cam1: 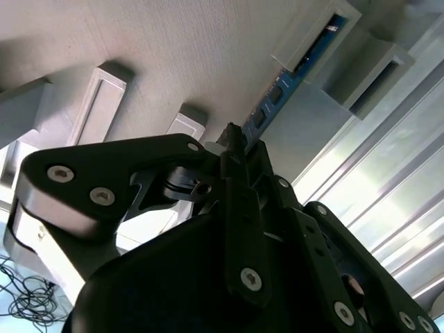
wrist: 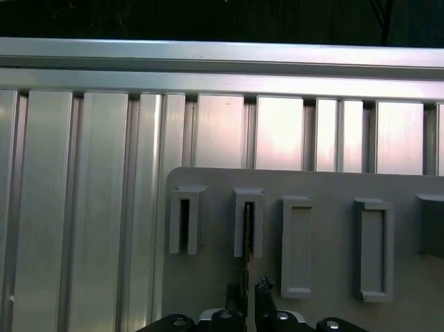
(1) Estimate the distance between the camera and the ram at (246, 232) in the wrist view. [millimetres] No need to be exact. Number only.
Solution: 154
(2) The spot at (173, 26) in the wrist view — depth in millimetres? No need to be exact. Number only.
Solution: 936
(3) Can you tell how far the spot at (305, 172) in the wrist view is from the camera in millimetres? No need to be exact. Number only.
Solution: 174
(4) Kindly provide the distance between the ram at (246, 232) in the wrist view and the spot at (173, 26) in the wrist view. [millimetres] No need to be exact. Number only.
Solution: 960
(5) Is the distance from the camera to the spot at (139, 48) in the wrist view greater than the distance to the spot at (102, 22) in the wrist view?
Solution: Nope
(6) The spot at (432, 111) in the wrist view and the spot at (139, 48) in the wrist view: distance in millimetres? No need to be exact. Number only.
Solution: 201
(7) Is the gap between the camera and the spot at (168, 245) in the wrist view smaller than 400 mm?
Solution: Yep
